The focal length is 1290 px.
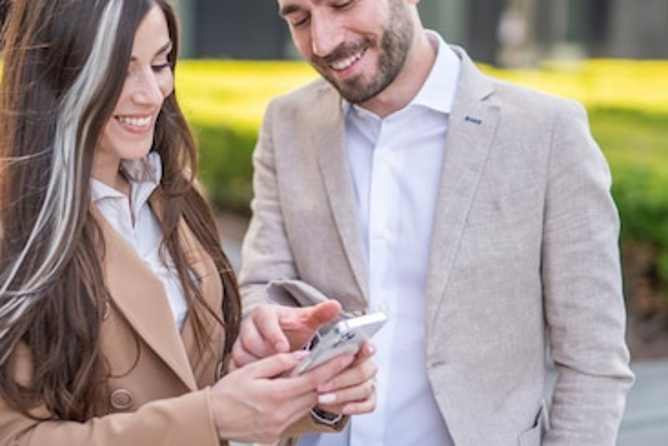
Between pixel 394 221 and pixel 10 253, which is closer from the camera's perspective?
pixel 10 253

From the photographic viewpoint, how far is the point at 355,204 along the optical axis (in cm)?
244

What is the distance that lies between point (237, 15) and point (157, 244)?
2836 cm

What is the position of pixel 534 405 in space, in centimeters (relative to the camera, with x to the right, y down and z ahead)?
(37, 34, 242)

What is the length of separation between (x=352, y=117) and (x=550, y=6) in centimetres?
2751

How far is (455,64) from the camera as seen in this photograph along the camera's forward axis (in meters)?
2.51

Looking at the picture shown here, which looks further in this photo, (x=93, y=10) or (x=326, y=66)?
(x=326, y=66)

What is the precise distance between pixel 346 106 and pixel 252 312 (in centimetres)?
52

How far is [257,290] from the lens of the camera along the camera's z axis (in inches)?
98.0

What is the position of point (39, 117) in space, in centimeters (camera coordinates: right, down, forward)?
(-47, -17, 203)

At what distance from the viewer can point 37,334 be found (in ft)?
6.43

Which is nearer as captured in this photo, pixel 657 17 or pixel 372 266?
pixel 372 266

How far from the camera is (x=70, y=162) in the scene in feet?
6.62

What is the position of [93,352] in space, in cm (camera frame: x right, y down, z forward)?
(-37, 20, 199)

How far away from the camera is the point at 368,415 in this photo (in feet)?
7.87

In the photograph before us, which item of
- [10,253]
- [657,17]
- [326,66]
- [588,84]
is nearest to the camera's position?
[10,253]

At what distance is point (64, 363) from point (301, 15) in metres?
0.79

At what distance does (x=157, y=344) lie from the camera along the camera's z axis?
205cm

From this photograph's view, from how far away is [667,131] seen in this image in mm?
10768

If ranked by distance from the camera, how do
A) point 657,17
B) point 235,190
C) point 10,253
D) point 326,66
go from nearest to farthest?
point 10,253, point 326,66, point 235,190, point 657,17

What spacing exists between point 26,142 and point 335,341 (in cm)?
59

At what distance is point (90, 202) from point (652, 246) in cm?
530

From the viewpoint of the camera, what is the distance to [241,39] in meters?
30.2
